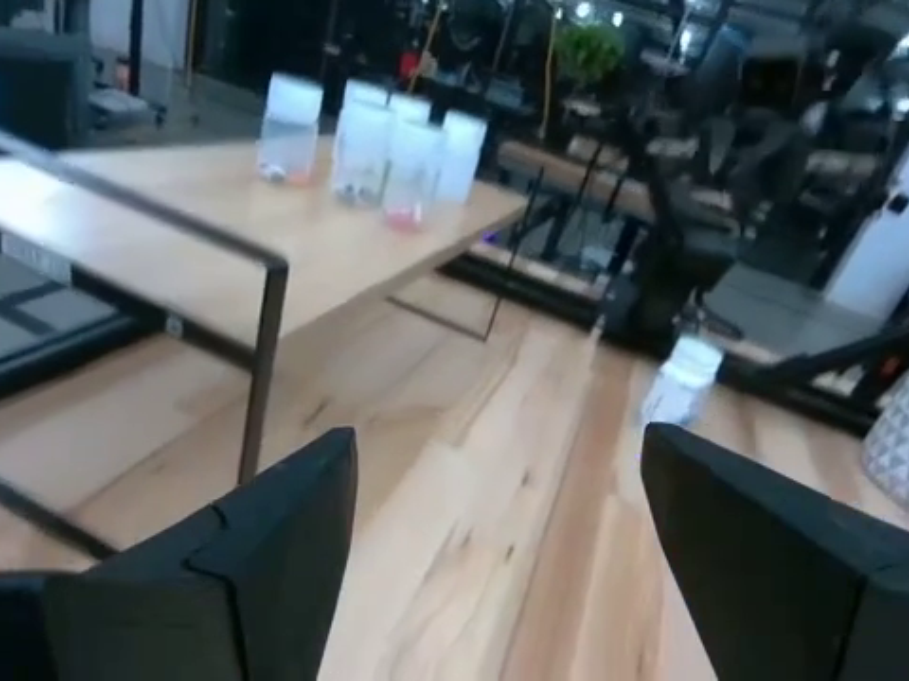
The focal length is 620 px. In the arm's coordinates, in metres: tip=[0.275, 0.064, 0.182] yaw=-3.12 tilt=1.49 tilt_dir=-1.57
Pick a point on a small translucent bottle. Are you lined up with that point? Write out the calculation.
Small translucent bottle: pixel (413, 154)
Spot straight below the gripper: below the picture
Error right in the picture ≈ -0.034 m
Error up in the picture ≈ 0.292 m
Picture right, in the arm's axes = (cos(yaw), sin(yaw)) = (cos(-3.12), sin(-3.12)) = (-1.000, -0.022)
Picture up, in the arm's axes = (-sin(yaw), cos(yaw)) = (0.022, -1.000)
Move = error right × picture right + error up × picture up = -0.034 × (-1.000, -0.022) + 0.292 × (0.022, -1.000) = (0.040, -0.291) m
New position = tip + move = (0.275, 0.064) + (0.040, -0.291) = (0.315, -0.227) m
Length of the move = √(0.040² + (-0.291)²) = 0.294 m
Lined up (within 0.02 m)? 0.294 ≥ 0.02, so no
